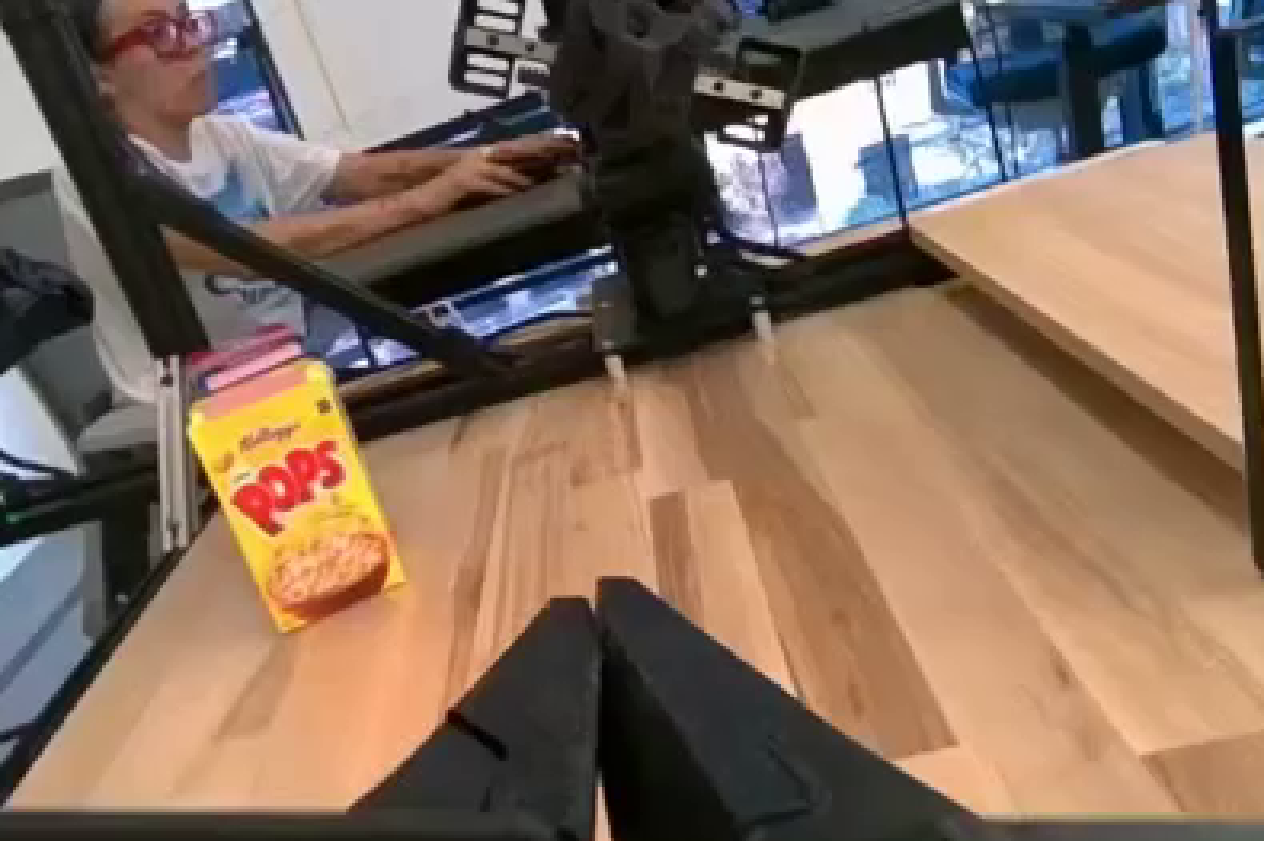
Length of the yellow cereal box (longest side)? approx. 128 mm
How far into the scene is the yellow cereal box, counting from the camera? approx. 517 mm
What width must the gripper clear to close on the yellow cereal box? approx. 69 mm
